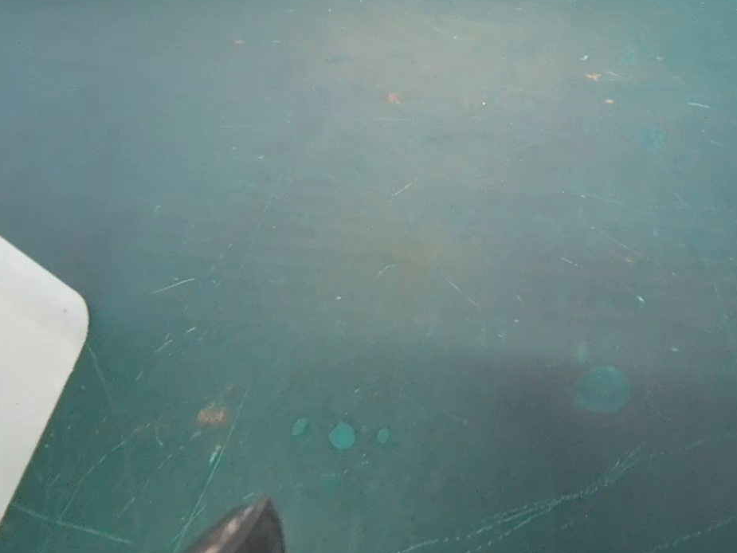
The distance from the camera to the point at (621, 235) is 19.6 cm.
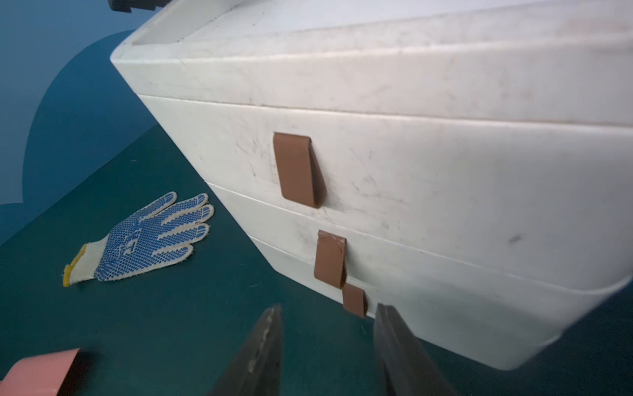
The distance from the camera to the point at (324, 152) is 11.0 cm.
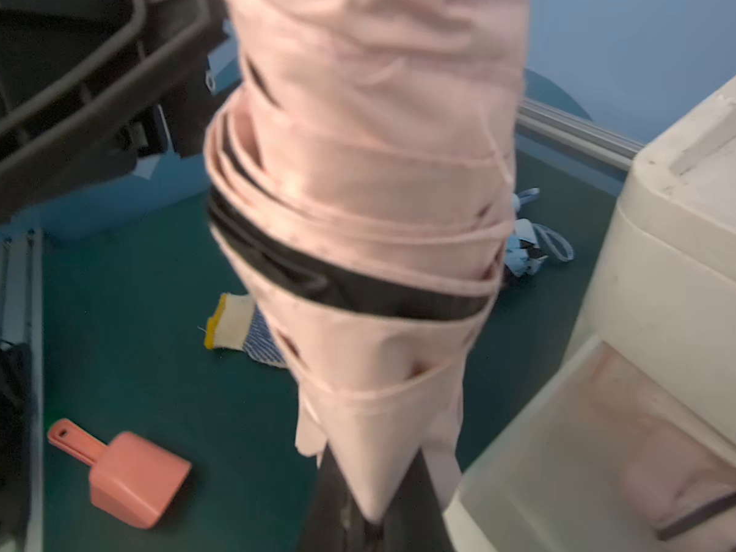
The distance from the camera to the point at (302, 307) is 6.0 cm.
